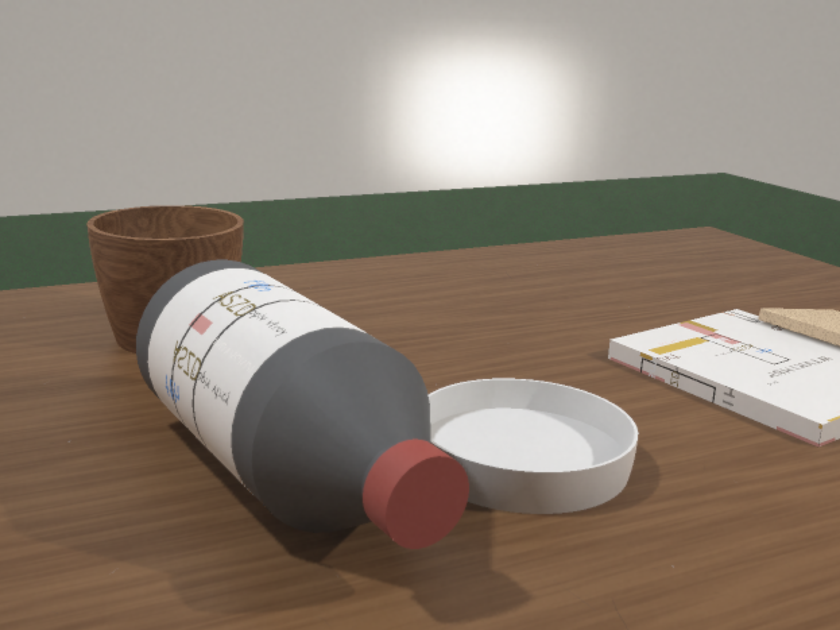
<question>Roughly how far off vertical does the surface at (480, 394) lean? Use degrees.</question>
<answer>about 4°</answer>
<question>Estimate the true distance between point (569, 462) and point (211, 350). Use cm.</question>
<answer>about 15 cm</answer>
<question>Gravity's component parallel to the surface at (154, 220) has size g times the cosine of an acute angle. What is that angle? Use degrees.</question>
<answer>about 3°</answer>
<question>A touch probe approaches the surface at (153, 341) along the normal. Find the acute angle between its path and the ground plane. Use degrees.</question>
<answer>about 16°</answer>
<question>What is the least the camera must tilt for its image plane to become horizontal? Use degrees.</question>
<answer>about 72°</answer>
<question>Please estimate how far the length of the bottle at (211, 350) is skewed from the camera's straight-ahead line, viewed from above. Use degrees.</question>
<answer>about 35°</answer>
